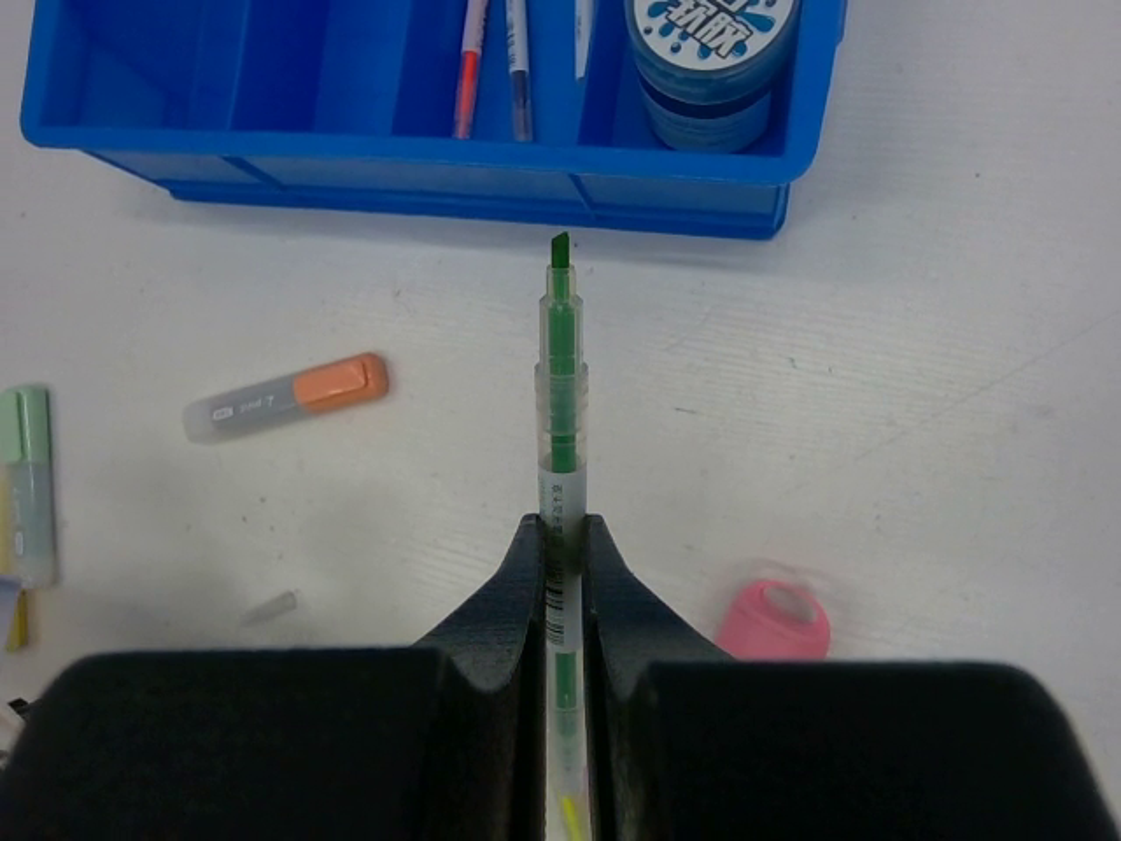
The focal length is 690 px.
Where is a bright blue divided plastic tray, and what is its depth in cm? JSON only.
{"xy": [298, 104], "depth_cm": 35.2}
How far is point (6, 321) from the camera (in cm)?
41.4
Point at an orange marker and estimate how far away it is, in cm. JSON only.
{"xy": [352, 381], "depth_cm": 34.2}
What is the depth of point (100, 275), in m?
0.400
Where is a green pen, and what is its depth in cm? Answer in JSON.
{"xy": [25, 416], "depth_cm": 39.2}
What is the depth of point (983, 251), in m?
0.296
